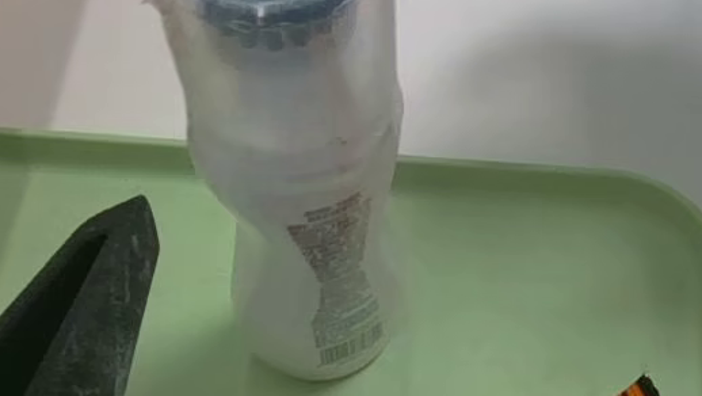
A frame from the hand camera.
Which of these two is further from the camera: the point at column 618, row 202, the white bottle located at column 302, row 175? the point at column 618, row 202
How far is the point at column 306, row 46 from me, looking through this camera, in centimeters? 13.6 cm
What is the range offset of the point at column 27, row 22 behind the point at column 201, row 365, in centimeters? 7.7 cm
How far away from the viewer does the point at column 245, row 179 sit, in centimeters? 16.3 cm
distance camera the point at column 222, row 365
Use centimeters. 26.0 cm
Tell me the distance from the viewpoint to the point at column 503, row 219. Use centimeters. 28.4 cm
